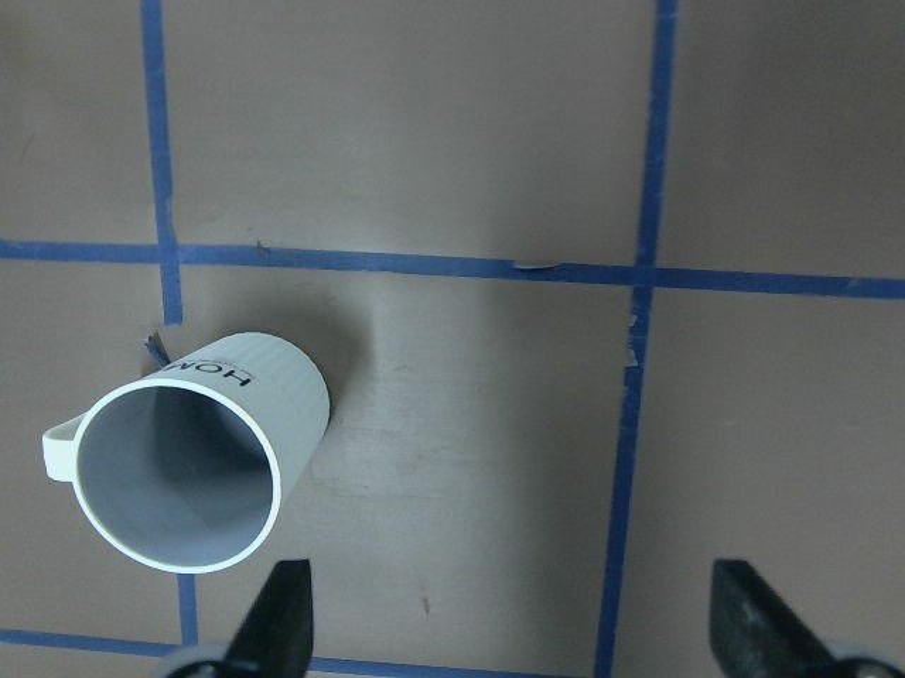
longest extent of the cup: 11.8 cm.
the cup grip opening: 7.8 cm.
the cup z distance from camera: 33.6 cm.
